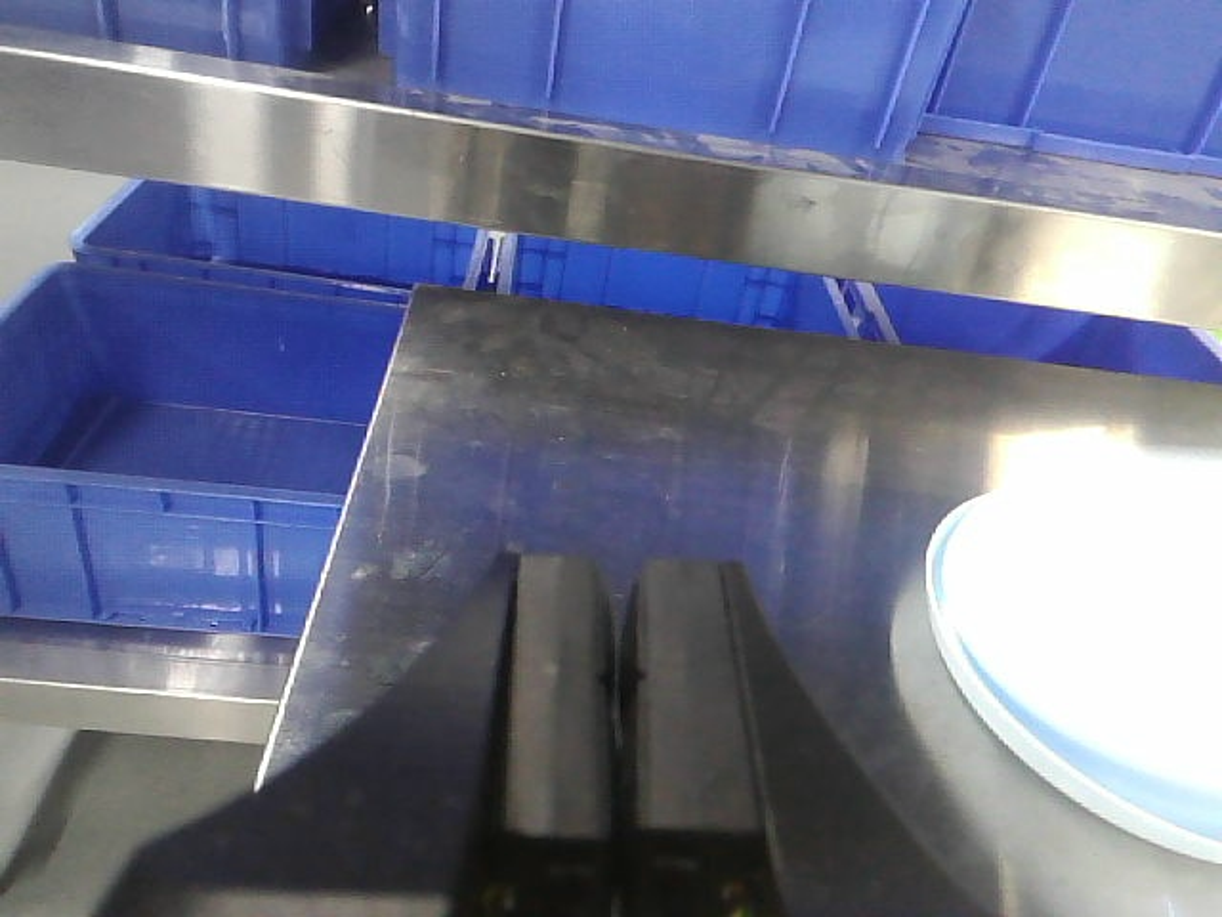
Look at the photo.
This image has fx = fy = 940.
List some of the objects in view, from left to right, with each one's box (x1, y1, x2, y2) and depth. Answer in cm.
1. blue plastic crate: [0, 266, 403, 634], 103.6 cm
2. stainless steel shelf: [0, 29, 1222, 327], 52.6 cm
3. stainless steel shelf: [0, 619, 296, 745], 78.1 cm
4. blue plastic crate: [73, 181, 475, 302], 128.7 cm
5. stainless steel shelf: [263, 288, 1222, 917], 47.2 cm
6. blue plastic crate: [382, 0, 964, 159], 55.1 cm
7. blue plastic crate: [922, 0, 1222, 176], 64.9 cm
8. white round plate: [926, 480, 1222, 864], 40.5 cm

